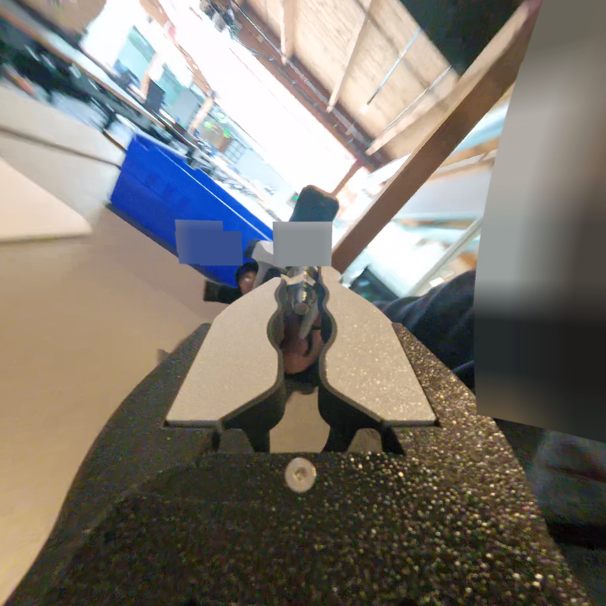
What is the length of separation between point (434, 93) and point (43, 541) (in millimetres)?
4438

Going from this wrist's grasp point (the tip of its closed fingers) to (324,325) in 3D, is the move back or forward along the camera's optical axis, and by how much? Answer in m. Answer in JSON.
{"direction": "back", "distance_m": 0.039}

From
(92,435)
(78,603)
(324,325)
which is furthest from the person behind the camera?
(92,435)

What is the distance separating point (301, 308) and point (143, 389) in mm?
82

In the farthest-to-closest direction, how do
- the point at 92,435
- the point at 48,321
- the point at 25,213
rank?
the point at 25,213
the point at 48,321
the point at 92,435

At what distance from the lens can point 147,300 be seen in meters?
0.249

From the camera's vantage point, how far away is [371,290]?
1.837 m

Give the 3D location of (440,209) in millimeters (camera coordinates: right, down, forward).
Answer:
(2150, -1464, 3977)

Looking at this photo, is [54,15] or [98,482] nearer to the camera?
[98,482]

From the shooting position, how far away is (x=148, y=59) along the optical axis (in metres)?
4.453

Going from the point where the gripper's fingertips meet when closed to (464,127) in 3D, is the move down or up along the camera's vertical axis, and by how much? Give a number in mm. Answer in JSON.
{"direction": "up", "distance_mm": 1148}

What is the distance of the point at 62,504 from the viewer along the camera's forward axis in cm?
10.7

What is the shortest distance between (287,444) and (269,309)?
6.81 inches

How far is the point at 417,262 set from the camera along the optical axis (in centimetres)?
389.0

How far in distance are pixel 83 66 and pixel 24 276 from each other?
2457mm

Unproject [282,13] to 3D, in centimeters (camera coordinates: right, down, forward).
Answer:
(-31.5, -447.7, 393.1)

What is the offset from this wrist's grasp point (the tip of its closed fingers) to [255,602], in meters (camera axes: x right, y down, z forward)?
(-0.006, 0.054, -0.107)

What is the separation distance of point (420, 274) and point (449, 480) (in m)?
3.982

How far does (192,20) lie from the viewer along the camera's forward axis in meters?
4.539

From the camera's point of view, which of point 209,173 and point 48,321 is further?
point 209,173

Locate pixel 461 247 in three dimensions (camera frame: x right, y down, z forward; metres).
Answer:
(1.915, -0.669, 3.070)

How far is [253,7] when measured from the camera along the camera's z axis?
4852mm

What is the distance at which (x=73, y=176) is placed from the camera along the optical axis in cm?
34.9

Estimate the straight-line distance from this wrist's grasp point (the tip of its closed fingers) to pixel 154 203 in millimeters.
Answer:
335

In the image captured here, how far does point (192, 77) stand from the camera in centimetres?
485.3

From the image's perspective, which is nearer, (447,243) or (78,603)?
(78,603)

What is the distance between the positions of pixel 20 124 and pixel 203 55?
252.64 inches
